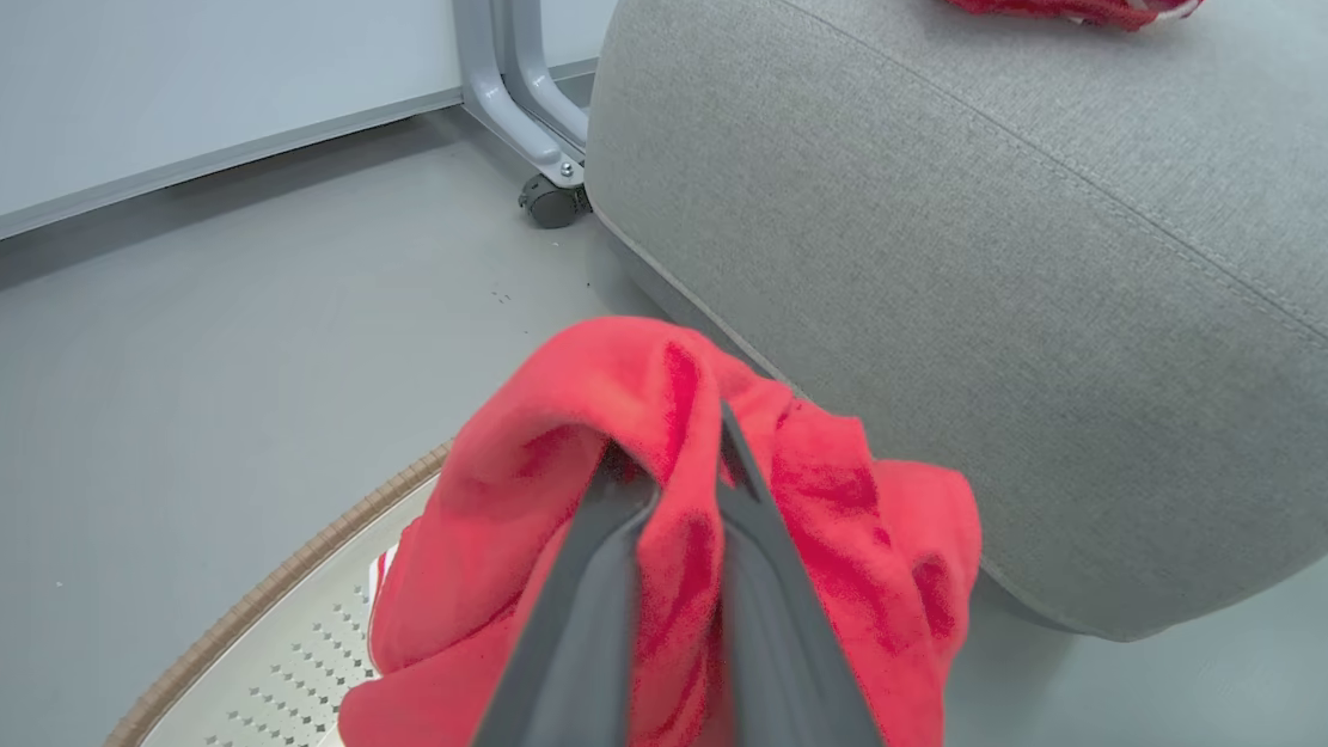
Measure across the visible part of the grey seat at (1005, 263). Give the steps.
Real size ≈ 33.4 cm
Opposite edges: (1005, 18), (1005, 588)
Size in the image = 588 - 18 = 570 px
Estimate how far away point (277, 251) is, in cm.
58.4
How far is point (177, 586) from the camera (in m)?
0.397
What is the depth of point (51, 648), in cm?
36.2
